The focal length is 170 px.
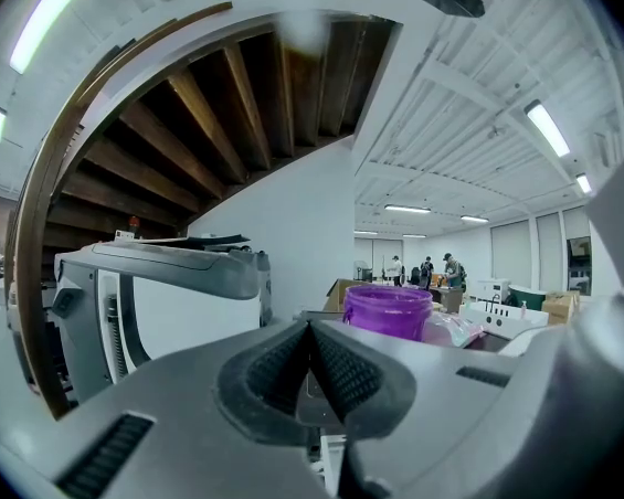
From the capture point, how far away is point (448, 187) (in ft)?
8.443

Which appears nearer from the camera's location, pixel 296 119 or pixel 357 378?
pixel 357 378

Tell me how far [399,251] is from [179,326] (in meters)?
5.819

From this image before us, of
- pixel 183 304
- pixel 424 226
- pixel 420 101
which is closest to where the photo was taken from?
pixel 183 304

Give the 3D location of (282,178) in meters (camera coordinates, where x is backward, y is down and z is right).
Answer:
(-1.568, -0.715, -0.297)

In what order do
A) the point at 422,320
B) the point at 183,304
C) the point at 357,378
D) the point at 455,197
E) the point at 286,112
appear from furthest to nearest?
the point at 455,197 → the point at 286,112 → the point at 183,304 → the point at 422,320 → the point at 357,378

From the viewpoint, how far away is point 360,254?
16.696 ft

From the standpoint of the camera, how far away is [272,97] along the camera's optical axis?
32.53 inches

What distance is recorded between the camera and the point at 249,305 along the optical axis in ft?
1.329

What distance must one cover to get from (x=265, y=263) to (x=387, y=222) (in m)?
4.203

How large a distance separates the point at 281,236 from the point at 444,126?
230.5 cm

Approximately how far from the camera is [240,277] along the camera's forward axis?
1.308ft

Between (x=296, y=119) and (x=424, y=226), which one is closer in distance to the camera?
(x=296, y=119)

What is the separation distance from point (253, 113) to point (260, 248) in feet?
3.768

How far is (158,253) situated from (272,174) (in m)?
1.459

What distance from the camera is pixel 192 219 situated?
57.00 inches

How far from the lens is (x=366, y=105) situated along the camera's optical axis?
3.959ft

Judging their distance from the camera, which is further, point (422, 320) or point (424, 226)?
point (424, 226)

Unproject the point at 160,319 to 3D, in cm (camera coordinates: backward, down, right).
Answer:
(-25.8, 15.0, -30.9)

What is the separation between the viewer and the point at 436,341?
0.318 metres

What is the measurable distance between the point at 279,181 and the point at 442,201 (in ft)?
13.137

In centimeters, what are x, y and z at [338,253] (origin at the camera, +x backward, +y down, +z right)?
(-173.0, 4.1, 27.7)

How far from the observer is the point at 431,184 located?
256.1 centimetres
